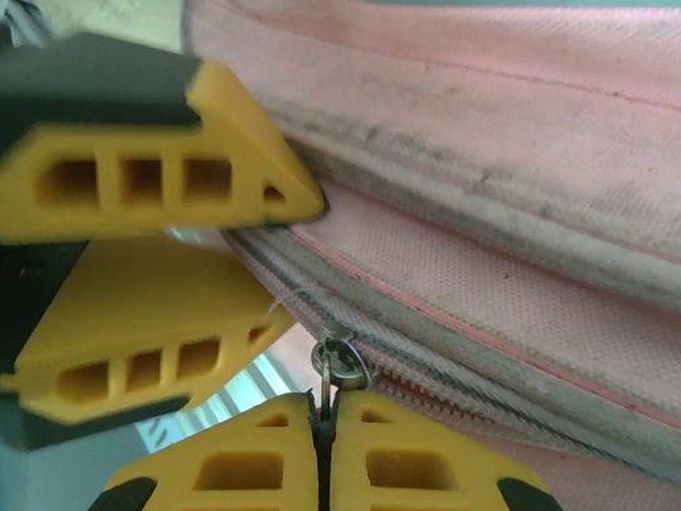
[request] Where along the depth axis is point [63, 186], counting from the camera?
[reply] Roughly 8.8 centimetres from the viewpoint.
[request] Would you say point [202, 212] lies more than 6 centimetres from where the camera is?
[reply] Yes.
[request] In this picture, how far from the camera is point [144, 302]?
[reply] It's 11.6 centimetres away.
